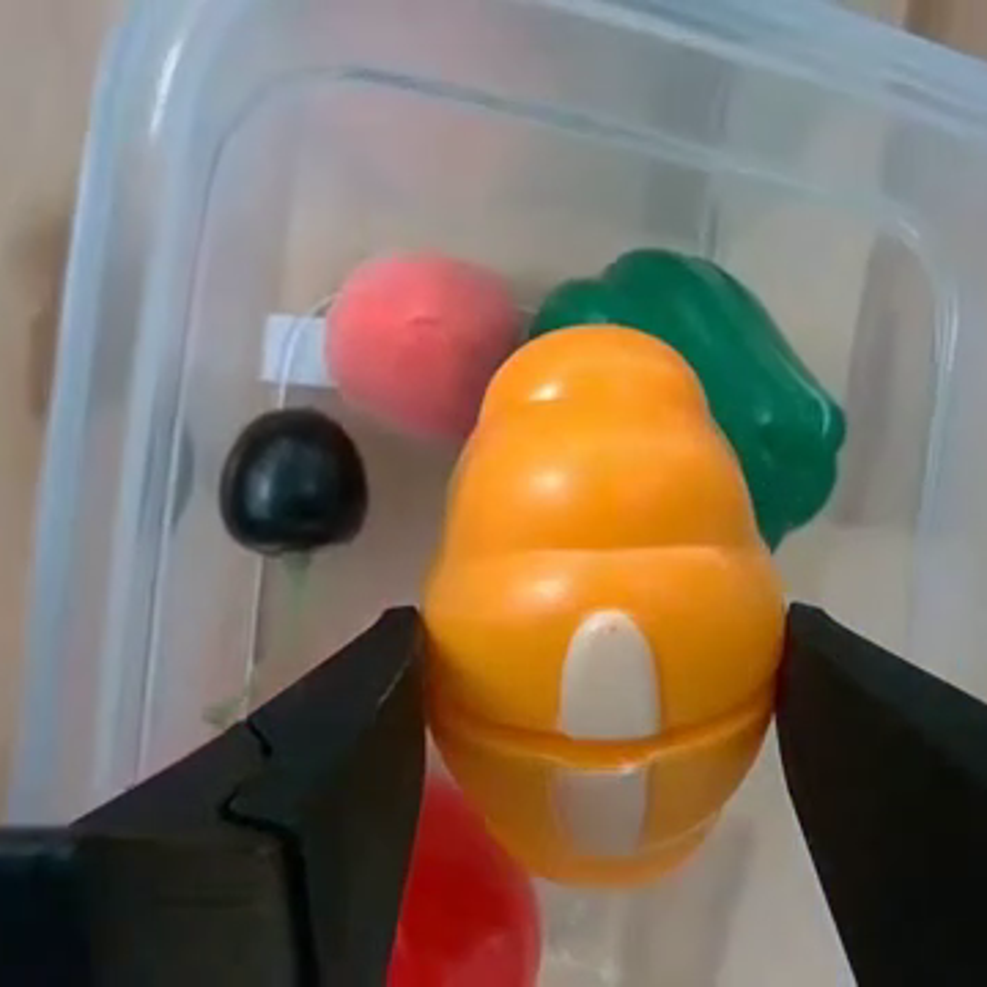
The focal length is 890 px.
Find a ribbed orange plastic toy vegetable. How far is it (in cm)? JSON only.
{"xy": [601, 629], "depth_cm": 8.9}
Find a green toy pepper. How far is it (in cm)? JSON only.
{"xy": [752, 371], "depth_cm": 13.4}
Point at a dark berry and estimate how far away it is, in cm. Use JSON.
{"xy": [291, 481], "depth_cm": 14.4}
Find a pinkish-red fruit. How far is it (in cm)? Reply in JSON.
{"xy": [420, 335], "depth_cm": 14.1}
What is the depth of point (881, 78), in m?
0.19
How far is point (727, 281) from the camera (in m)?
0.14
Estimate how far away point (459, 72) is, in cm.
16.2
